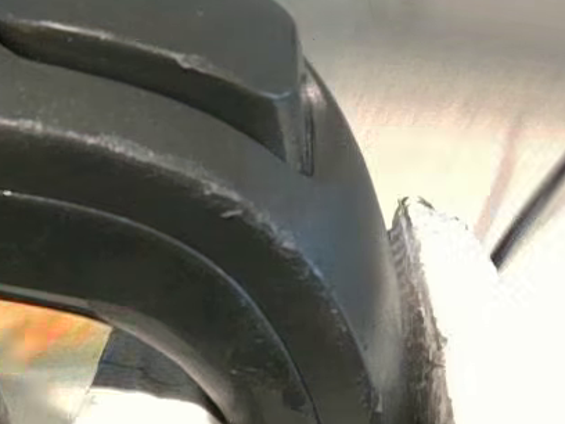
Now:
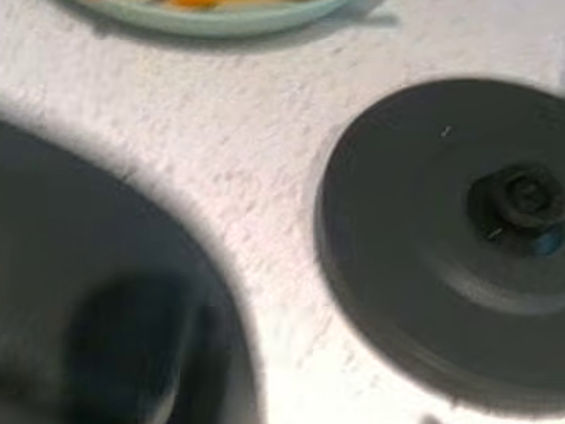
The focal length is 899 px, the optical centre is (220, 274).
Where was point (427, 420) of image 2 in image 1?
out of view
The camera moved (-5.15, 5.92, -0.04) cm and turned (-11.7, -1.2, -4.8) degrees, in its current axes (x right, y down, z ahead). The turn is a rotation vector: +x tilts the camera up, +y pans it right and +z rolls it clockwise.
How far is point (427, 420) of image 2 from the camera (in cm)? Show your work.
Same point in image 1: out of view, so can't triangulate
Depth ≈ 30.1 cm
